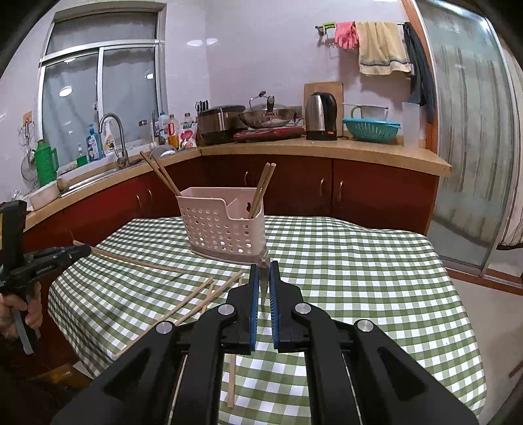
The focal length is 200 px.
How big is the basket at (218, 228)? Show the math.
Real span ≈ 15.8 cm
Opposite edges: (218, 187), (225, 260)
Apparent span = sqrt((225 - 218)^2 + (260 - 187)^2) = 73 px
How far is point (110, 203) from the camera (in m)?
0.684
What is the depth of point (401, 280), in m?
0.305
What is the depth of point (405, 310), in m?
0.244
